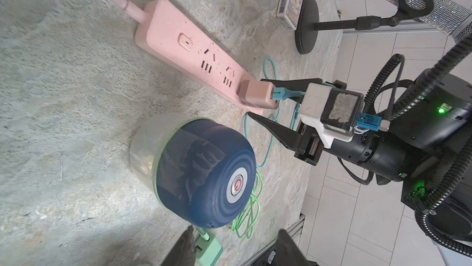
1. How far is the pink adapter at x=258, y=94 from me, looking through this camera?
26.5 cm.
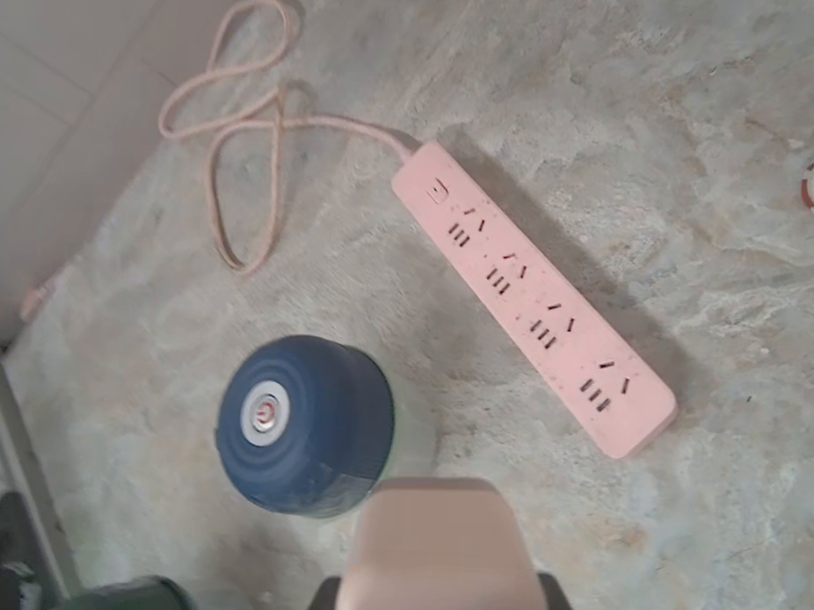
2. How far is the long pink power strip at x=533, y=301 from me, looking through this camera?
34.4 cm.
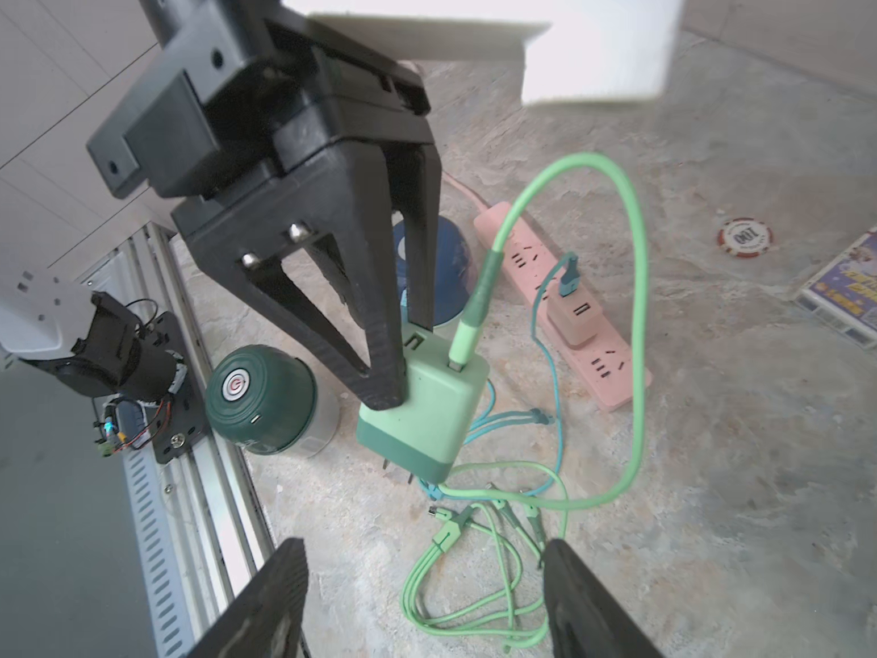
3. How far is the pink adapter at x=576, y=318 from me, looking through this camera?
29.8 cm.
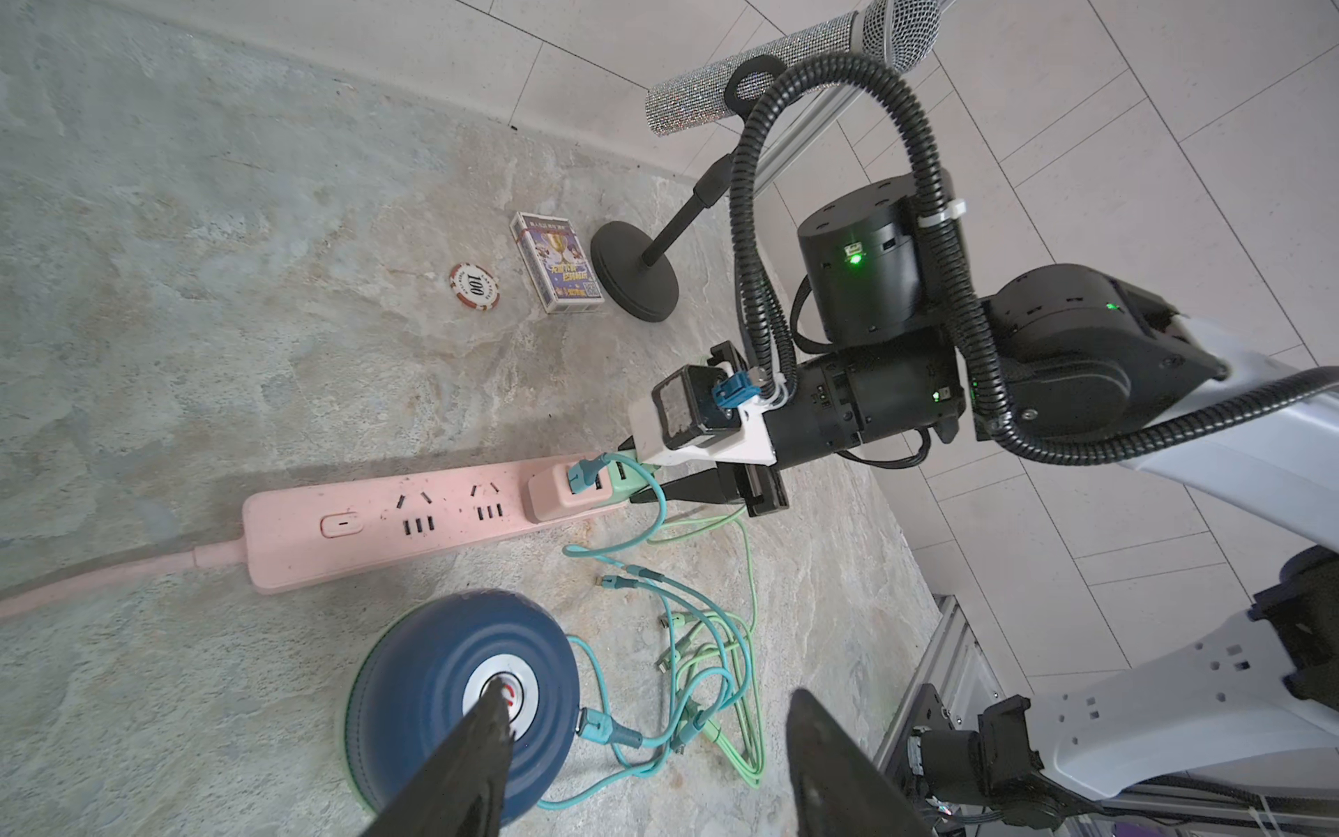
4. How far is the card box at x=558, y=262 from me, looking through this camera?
42.3 cm.
